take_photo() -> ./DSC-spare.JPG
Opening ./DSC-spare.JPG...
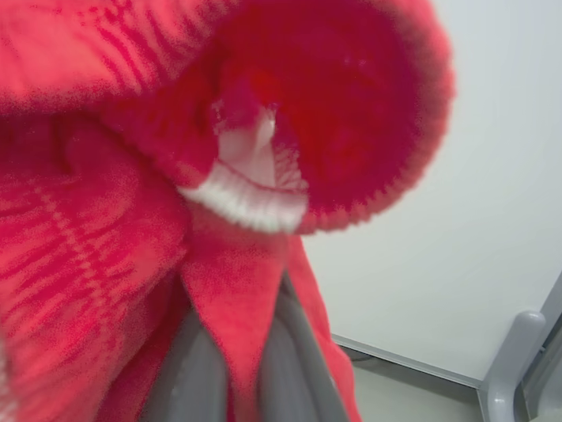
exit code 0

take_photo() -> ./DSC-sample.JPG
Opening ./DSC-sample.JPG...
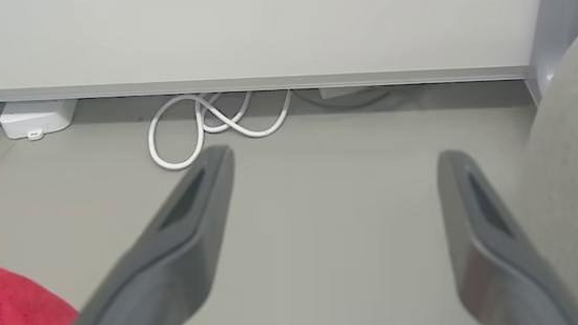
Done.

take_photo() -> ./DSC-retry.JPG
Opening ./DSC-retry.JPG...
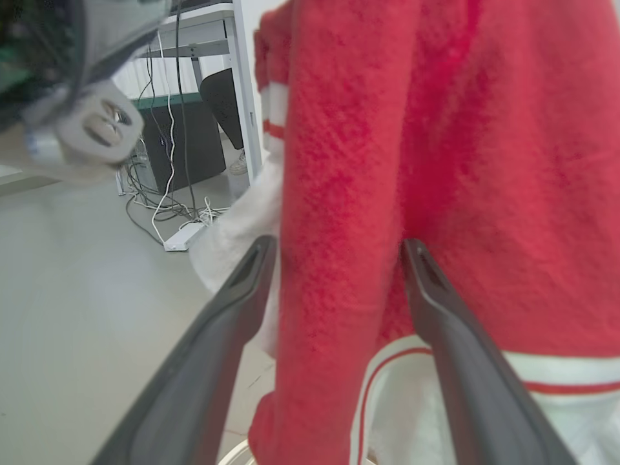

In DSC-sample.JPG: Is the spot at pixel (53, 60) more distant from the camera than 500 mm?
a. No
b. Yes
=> b
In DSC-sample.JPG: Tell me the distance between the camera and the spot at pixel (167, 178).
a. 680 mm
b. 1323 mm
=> a
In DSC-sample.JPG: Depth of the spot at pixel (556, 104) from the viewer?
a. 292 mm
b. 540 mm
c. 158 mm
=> a
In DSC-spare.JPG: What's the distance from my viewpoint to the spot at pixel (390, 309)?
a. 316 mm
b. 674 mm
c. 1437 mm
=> b
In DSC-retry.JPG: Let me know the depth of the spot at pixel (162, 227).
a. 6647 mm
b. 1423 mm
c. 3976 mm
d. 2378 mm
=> b
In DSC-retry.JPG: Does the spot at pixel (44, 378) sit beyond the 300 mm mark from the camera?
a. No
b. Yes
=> b
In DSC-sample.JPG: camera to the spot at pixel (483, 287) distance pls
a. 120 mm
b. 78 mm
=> b
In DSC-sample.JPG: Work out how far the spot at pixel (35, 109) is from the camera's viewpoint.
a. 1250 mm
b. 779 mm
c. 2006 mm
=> b
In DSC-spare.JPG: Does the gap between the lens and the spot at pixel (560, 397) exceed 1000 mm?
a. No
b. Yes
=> a
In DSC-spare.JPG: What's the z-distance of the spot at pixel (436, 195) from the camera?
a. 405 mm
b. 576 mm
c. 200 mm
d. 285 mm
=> b
